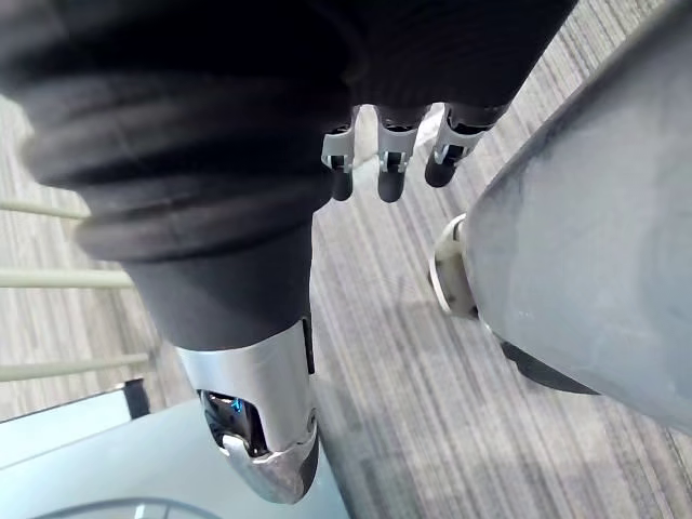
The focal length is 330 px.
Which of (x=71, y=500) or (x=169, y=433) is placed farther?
(x=169, y=433)

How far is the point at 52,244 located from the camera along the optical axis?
1066 mm

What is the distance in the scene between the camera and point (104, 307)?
36.79 inches

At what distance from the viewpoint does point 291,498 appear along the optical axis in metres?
0.093

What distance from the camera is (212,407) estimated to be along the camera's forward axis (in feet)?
0.243

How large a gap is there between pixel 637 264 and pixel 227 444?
3.97 inches

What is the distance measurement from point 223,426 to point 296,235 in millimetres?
49

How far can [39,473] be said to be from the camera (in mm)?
295

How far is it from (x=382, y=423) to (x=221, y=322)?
52.7 centimetres

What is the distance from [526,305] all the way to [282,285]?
0.093 meters

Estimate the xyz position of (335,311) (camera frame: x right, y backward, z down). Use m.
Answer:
(-0.004, -0.565, 0.069)

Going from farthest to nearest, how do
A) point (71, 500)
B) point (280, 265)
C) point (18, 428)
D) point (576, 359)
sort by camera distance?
point (18, 428) → point (71, 500) → point (576, 359) → point (280, 265)

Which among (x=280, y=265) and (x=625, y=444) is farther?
(x=625, y=444)

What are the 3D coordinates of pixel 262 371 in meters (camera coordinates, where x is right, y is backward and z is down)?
(-0.016, -0.069, 0.021)

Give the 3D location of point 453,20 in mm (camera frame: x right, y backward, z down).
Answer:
(20, -58, -44)

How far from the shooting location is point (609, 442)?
0.391 meters

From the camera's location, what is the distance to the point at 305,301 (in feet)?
0.236

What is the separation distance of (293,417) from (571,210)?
0.286 ft

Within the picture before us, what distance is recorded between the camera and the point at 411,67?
0.222ft

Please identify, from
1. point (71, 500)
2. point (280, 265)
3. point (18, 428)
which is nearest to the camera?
point (280, 265)

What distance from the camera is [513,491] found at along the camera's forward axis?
1.440 ft

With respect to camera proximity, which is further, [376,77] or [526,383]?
[526,383]

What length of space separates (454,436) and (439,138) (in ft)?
1.512
